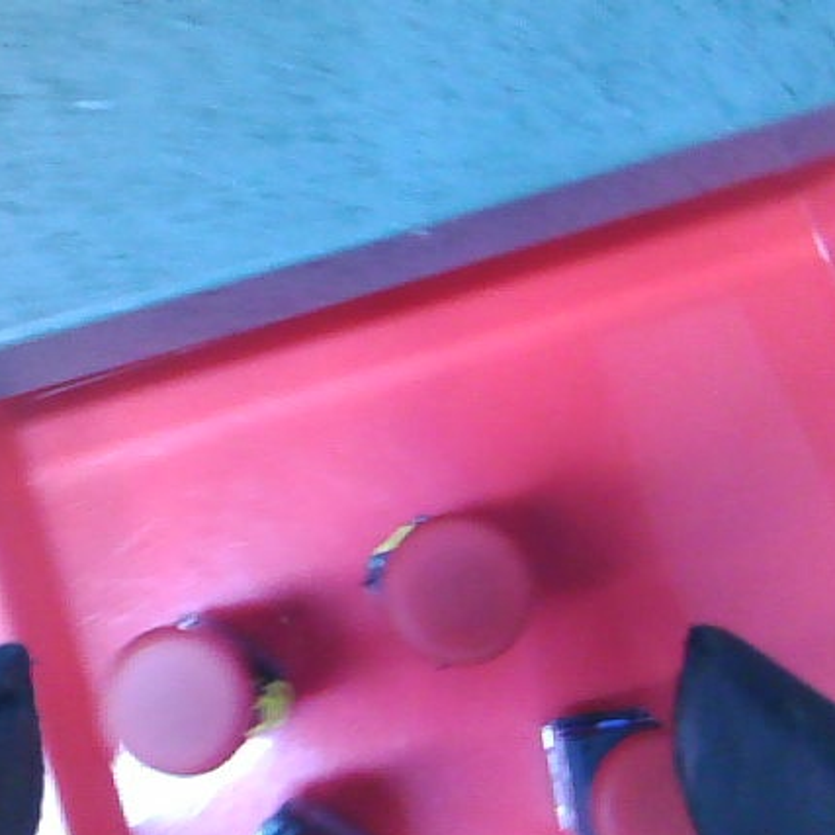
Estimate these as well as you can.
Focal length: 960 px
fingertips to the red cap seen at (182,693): 5.2 inches
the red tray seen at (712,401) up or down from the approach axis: down
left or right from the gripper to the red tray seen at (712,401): right
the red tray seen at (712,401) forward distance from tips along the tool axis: 8.4 inches
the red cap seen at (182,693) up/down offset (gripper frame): 2.7 inches down
